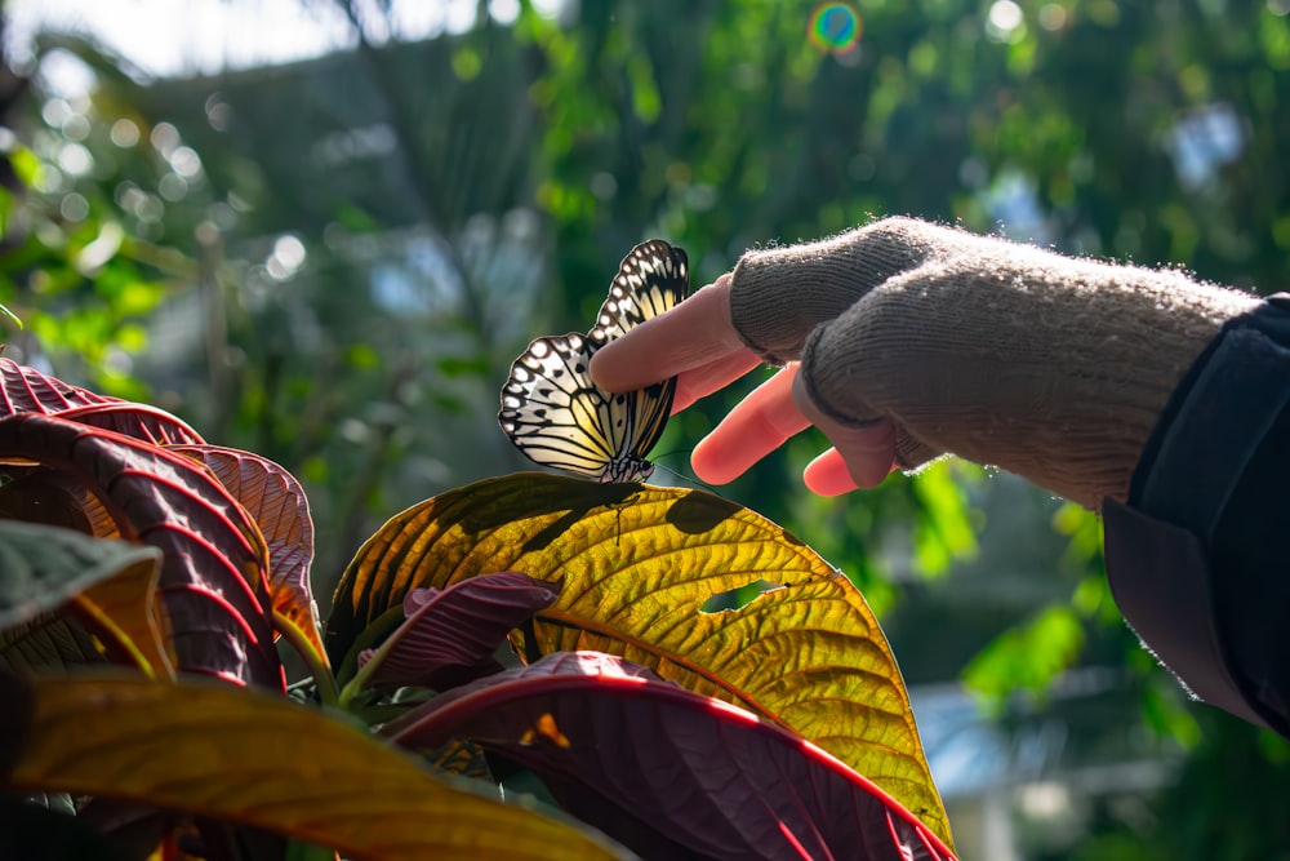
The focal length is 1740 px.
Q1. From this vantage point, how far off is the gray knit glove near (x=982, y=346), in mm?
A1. Its depth is about 524mm.

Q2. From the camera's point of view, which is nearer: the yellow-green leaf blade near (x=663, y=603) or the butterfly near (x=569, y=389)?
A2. Should be the yellow-green leaf blade.

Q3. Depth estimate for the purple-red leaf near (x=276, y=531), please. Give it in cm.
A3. I'd estimate 52.8cm.

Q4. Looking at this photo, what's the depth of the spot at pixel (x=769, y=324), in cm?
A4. 60.8cm, roughly.

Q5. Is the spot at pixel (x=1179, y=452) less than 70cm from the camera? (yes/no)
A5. yes

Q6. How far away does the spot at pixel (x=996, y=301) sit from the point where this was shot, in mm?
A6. Depth: 529mm.

